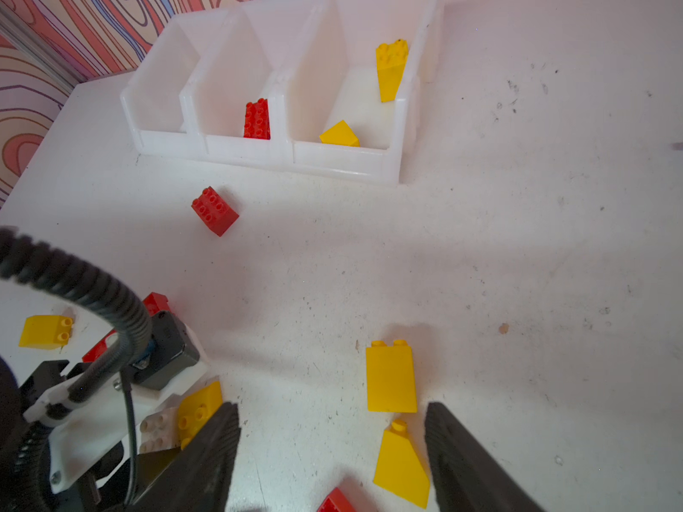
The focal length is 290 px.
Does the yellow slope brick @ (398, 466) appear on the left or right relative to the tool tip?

The yellow slope brick @ (398, 466) is positioned to the gripper's right.

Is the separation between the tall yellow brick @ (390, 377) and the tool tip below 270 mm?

Yes.

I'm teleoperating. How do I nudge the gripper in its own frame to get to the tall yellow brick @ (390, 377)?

Measured from the fingertips in the gripper's own frame, the tall yellow brick @ (390, 377) lies 41 mm right, 70 mm down and 79 mm forward.

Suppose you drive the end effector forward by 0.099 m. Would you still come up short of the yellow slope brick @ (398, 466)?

No.

